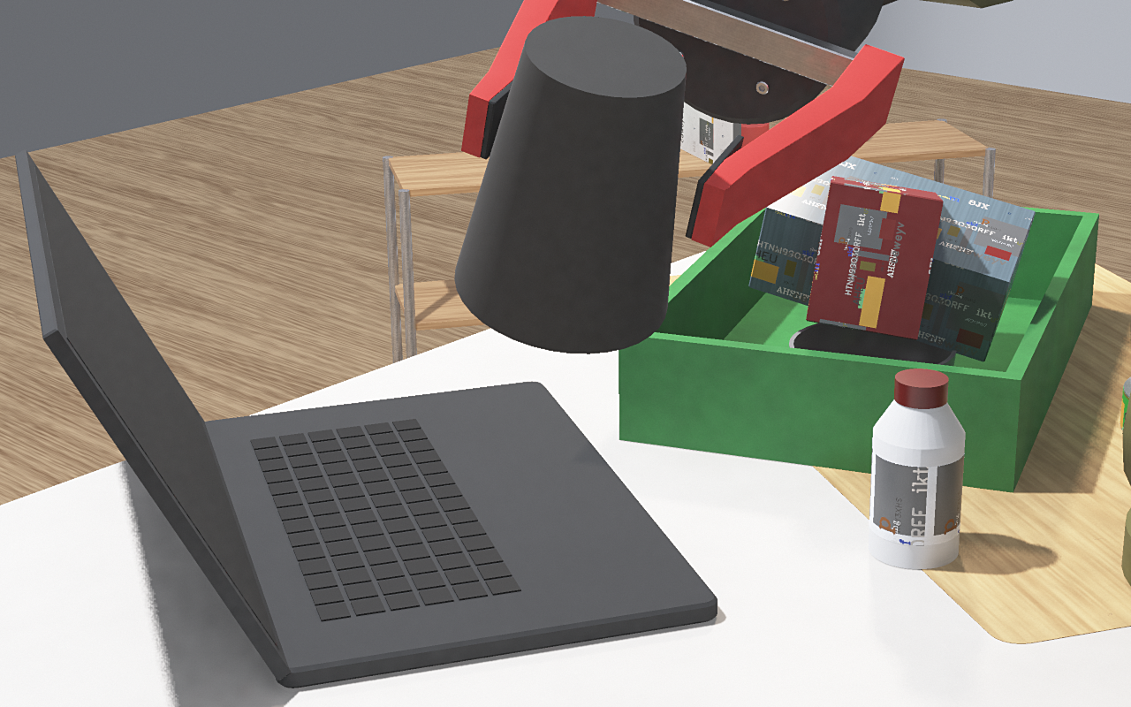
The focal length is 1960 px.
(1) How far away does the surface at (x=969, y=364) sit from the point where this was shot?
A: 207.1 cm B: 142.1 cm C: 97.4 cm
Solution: B
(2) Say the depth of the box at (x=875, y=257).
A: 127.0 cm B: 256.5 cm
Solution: A
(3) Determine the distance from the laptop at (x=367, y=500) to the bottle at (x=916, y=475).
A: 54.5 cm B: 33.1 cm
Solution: B
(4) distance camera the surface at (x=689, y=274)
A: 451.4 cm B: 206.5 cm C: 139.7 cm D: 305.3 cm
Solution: C
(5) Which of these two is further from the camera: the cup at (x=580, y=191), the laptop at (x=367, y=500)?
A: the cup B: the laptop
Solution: B
